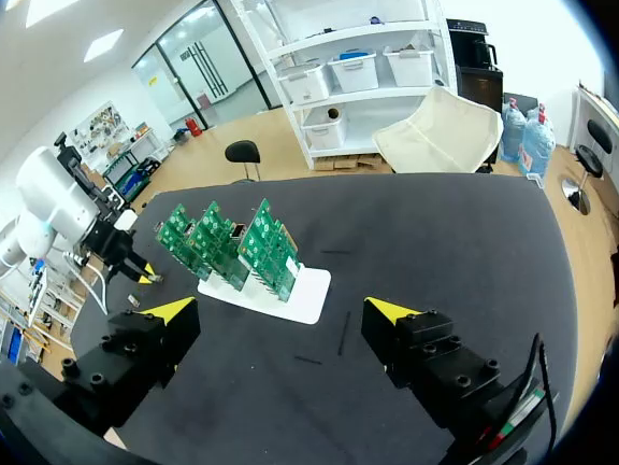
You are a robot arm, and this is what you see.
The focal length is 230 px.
### How far away from the viewer does point (373,211) sit? [cm] Leave out the unit.
36.2

### Checking: how far is point (224,205) from my camera right now? [cm] Leave out the unit.
51.1

### Range to point (429,269)? [cm] Leave out the unit.
26.8

### Give the depth of point (120,309) relative to the camera. [cm] Leave out the unit.
38.8

### Work out whether point (176,330) or point (287,183) is the more distant one.
point (287,183)

